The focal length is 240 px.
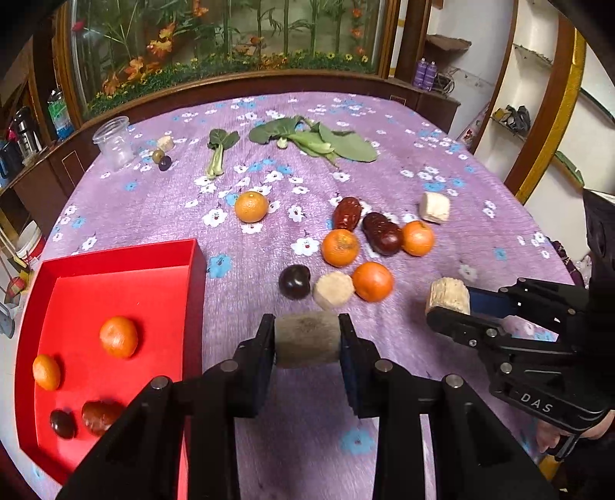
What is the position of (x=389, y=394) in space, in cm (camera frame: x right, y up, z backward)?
(2.6, -4.3, -6.3)

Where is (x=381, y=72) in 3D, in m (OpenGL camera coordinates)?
(0.459, 1.144, -1.060)

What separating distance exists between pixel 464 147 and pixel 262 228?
150.3cm

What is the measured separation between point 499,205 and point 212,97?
1251 mm

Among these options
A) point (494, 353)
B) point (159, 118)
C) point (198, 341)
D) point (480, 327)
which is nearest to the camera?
point (494, 353)

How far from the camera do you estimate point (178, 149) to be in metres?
0.338

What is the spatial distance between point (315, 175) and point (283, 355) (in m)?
0.253

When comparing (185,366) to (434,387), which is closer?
(434,387)

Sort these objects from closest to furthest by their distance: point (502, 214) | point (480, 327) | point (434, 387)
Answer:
point (434, 387)
point (480, 327)
point (502, 214)

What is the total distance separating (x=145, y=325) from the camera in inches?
6.34

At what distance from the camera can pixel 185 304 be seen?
144 millimetres

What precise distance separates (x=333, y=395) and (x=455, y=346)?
0.383ft

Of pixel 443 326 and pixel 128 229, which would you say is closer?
pixel 443 326

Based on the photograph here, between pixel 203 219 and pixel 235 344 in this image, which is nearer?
pixel 235 344

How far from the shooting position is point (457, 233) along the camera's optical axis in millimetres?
256

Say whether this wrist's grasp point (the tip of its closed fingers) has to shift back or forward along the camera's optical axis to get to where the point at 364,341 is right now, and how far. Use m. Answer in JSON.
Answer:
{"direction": "back", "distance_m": 0.035}

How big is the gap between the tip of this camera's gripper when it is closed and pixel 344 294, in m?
0.057

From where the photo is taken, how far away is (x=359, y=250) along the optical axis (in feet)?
0.733

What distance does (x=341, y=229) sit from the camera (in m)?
0.205

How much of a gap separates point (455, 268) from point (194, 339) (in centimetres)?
25.7

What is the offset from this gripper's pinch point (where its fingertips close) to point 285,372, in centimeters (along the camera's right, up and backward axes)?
(-1.5, -4.6, -2.4)

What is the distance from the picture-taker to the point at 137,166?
0.309 metres

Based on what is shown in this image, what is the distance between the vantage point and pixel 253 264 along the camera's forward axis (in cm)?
20.8

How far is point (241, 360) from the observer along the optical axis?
0.082 meters

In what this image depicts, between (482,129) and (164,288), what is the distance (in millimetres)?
1553

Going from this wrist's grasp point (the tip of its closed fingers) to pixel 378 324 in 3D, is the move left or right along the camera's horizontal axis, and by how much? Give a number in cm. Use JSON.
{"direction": "right", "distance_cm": 5.8}

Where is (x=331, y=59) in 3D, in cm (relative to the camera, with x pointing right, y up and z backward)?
(13.9, 113.0, -97.8)
